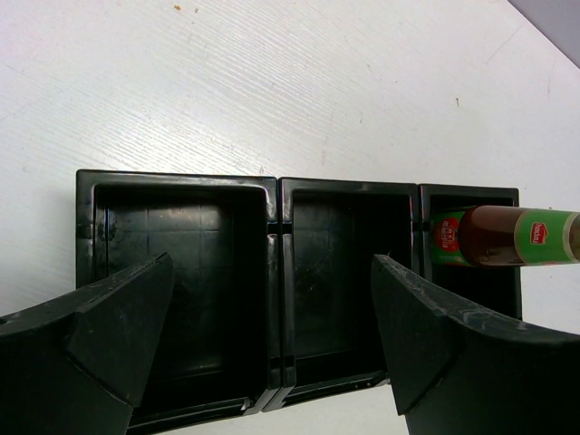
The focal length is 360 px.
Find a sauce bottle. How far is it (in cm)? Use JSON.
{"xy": [484, 236], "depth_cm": 27.1}
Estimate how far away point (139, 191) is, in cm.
21.4
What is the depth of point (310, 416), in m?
0.33
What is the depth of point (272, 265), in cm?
23.4
